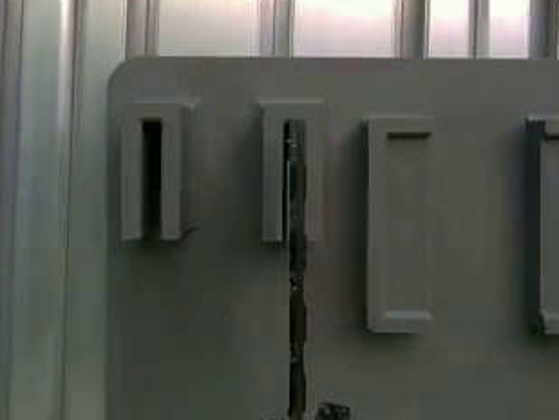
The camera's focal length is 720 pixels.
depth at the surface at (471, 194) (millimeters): 207
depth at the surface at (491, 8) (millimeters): 208
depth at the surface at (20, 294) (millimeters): 210
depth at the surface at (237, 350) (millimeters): 209
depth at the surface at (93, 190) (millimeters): 207
